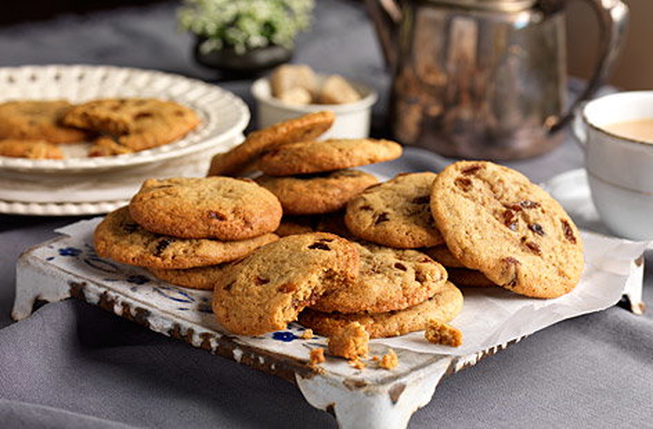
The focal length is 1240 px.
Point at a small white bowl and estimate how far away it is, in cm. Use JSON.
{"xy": [343, 112], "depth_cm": 79.1}
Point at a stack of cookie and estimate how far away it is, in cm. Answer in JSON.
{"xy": [306, 168], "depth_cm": 59.0}
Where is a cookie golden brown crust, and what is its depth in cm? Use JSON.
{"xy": [165, 247], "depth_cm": 54.3}
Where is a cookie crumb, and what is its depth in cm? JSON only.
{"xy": [443, 334], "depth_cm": 50.6}
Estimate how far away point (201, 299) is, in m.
0.540
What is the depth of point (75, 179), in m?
0.675
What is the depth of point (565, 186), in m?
0.706
